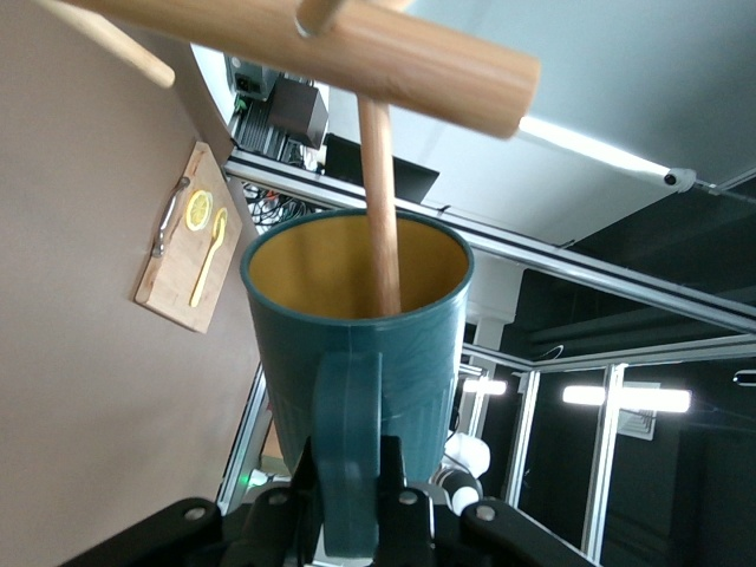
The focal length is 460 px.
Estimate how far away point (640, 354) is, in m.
1.259
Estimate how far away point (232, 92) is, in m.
0.735
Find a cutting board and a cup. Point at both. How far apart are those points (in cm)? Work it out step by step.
Cutting board: at (171, 274), depth ≈ 64.2 cm
Cup: at (356, 377), depth ≈ 12.4 cm
Offset across the image ≈ 29.1 cm
Depth offset = 64.2 - 12.4 = 51.8 cm
Total distance = sqrt(offset across the image^2 + depth offset^2) = sqrt(29.1^2 + 51.8^2) = 59.4 cm
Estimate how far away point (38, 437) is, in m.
0.457
